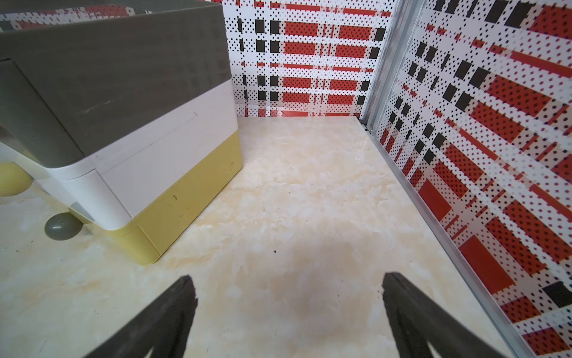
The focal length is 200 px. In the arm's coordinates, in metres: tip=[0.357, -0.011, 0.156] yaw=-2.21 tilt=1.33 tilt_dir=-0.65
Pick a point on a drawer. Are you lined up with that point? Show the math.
Drawer: at (123, 123)
Spot straight below the gripper: below the picture
Gap right in the picture ~ -0.135 m
Gap up in the picture ~ 0.106 m
Picture right, in the arm's axes = (cos(yaw), sin(yaw)) = (cos(-2.21), sin(-2.21)) = (-0.597, -0.803)
Picture up, in the arm's axes = (-sin(yaw), cos(yaw)) = (0.803, -0.597)
Move = gap right * picture right + gap up * picture up = -0.135 * (-0.597, -0.803) + 0.106 * (0.803, -0.597) = (0.166, 0.045) m
Goal = tip + move = (0.357, -0.011) + (0.166, 0.045) = (0.523, 0.034) m
Distance to move = sqrt(0.166**2 + 0.045**2) = 0.172 m
Lined up (within 0.02 m)? 0.172 >= 0.02, so no
